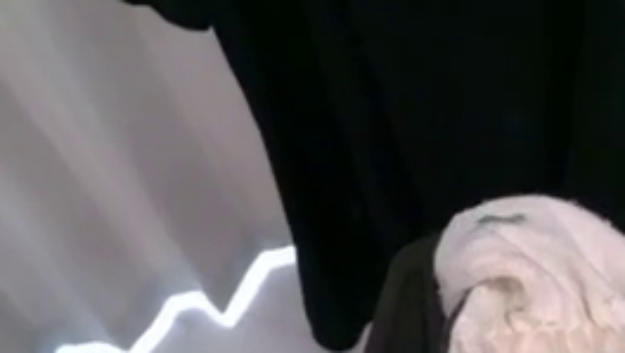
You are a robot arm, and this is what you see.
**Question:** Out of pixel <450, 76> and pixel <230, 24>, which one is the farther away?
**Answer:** Pixel <230, 24>

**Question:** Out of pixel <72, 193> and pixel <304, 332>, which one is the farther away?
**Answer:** Pixel <304, 332>

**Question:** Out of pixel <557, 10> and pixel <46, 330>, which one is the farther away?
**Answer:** Pixel <46, 330>

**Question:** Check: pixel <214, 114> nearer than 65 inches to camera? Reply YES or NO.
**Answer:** YES

